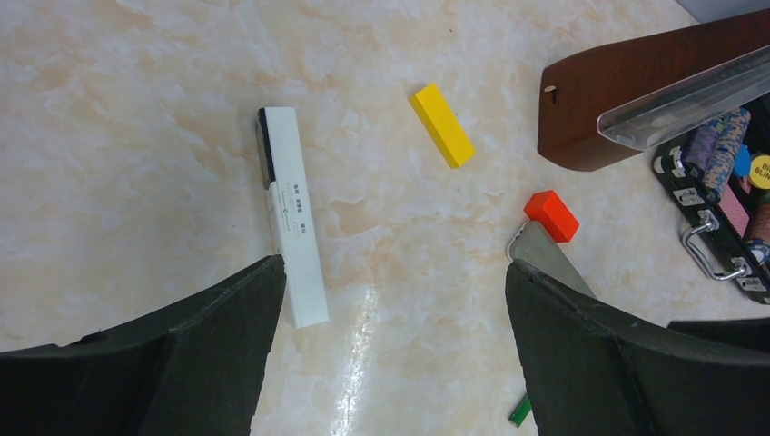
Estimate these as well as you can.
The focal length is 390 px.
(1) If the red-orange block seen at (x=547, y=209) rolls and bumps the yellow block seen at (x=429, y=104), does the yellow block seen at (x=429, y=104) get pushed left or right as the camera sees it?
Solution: left
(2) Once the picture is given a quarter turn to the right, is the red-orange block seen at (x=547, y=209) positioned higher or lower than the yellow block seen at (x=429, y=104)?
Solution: lower
